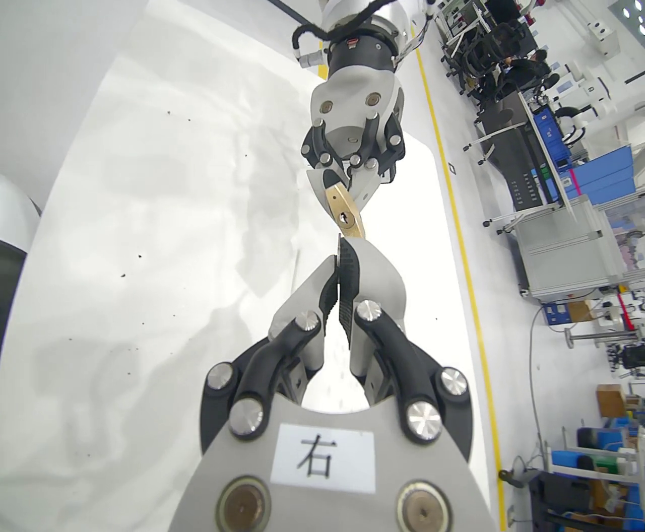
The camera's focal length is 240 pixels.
Q: Give an estimate of the distance between the bare tabletop @ column 150, row 227 and the padlock @ column 344, row 214. Reply in plain English.
A: approx 7.4 inches
Q: The padlock @ column 344, row 214 vs the bare tabletop @ column 150, row 227, which is nearer the lens? Reply in plain English.
A: The padlock, by the look of it.
Q: From this vantage point, how far off is the spot at column 512, row 92? Reply in plain English.
A: Maybe 106.1 inches.
Q: Depth to the spot at column 349, row 109, please. Reply in plain English.
A: That's 7.4 inches.
